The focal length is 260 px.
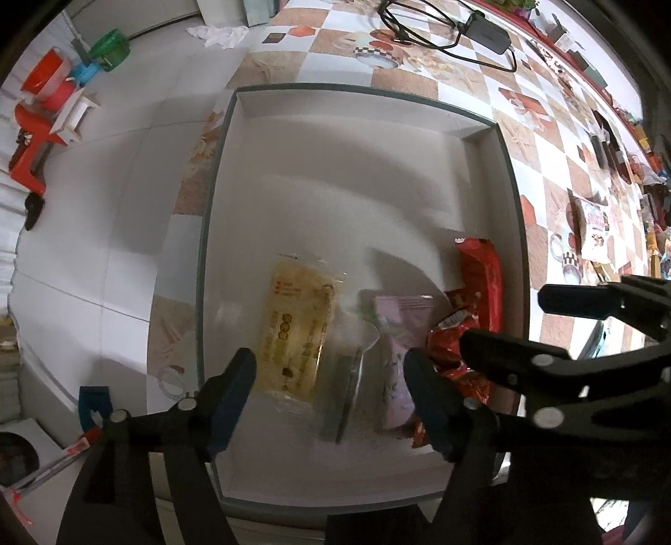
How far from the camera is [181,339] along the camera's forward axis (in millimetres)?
163

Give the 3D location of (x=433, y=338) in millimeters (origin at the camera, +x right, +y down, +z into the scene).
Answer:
(63, 32, 147)

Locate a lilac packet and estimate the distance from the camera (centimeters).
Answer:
(396, 336), 15.6 centimeters

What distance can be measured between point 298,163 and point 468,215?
13.5cm

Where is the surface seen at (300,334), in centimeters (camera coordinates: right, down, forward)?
(-1.7, 2.9, 14.8)

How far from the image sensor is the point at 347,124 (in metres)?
0.175

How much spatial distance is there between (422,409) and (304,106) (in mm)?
209

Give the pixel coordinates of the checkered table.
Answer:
(545,159)

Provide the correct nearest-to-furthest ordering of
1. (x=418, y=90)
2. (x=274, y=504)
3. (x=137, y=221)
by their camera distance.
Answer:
(x=274, y=504) → (x=418, y=90) → (x=137, y=221)

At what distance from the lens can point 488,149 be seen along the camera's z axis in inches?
6.64

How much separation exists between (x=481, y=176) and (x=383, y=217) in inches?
4.15

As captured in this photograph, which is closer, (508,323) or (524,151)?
(508,323)

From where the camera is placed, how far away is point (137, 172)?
28.68 inches

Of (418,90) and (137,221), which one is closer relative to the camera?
(418,90)

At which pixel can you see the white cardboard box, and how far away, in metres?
[420, 176], 0.176 metres

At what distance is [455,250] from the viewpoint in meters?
0.175

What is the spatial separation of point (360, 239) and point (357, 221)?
1.3 cm

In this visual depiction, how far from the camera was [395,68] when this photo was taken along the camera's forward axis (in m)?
0.184

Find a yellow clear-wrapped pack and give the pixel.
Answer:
(296, 331)

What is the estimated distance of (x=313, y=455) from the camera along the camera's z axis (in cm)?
16.0

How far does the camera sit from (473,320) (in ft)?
0.475
